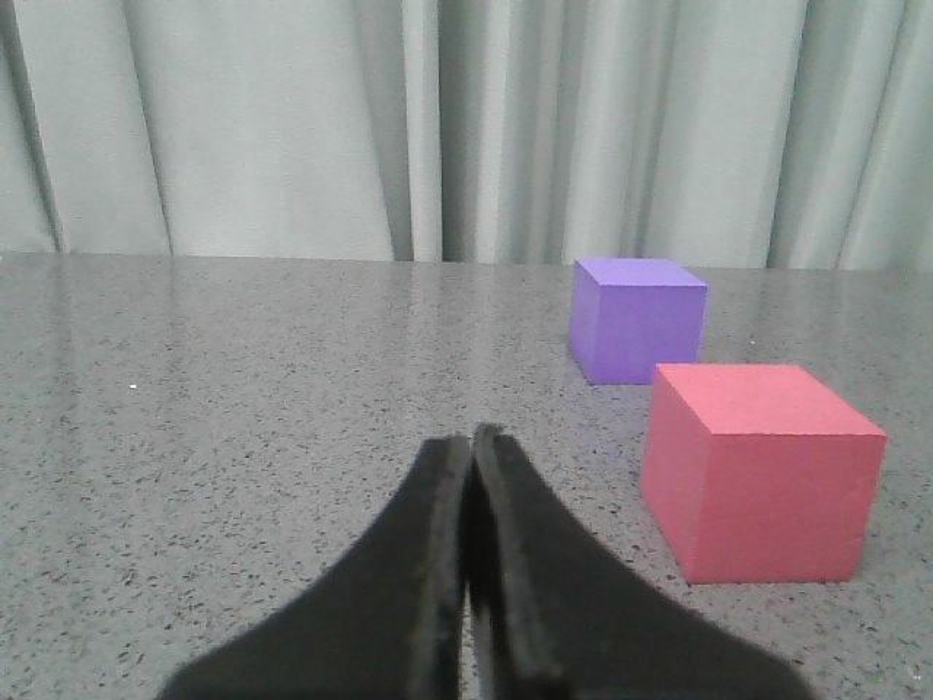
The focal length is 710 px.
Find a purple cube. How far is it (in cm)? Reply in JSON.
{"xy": [636, 318], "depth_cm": 39.7}
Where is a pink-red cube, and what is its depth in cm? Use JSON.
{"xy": [758, 467], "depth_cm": 23.8}
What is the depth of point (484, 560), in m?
0.10
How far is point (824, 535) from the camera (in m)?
0.25
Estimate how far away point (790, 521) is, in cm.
24.5
